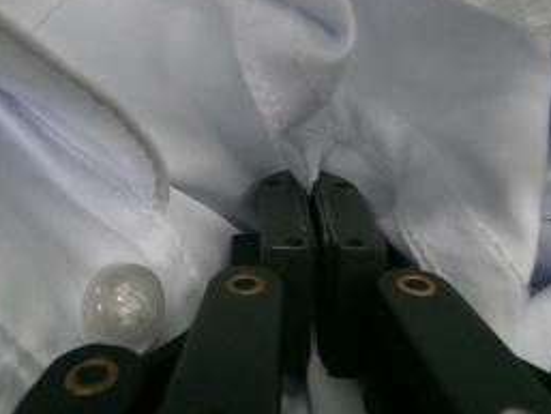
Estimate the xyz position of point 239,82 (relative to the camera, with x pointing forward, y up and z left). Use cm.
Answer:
(9.8, 2.6, 0.8)

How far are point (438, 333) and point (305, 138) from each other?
2.18 inches

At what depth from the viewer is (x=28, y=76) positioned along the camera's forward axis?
9.1 centimetres

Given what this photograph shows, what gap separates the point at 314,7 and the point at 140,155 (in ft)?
0.155

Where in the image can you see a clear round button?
[123, 303]

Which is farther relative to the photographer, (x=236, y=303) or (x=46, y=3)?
(x=46, y=3)

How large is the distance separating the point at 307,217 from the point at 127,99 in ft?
0.152

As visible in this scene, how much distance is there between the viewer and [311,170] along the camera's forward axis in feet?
0.340

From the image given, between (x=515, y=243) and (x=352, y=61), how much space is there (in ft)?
0.161

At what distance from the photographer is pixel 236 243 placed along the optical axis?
9.1cm

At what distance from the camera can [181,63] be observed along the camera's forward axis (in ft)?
0.323

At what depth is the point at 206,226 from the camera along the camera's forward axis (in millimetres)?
98

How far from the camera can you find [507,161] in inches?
3.55

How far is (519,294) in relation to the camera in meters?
0.085

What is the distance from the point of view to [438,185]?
9.3cm

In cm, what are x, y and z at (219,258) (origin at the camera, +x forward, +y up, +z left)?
(9.6, -1.1, 1.2)

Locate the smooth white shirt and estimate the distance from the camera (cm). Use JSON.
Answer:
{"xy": [410, 99], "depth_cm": 9.9}

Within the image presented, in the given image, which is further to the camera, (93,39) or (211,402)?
(93,39)
